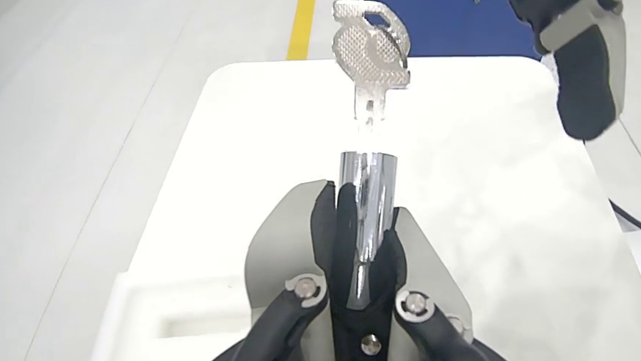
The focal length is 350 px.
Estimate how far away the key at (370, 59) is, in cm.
12.0
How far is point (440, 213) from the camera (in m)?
0.45
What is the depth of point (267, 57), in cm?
167.7
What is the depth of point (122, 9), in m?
2.02
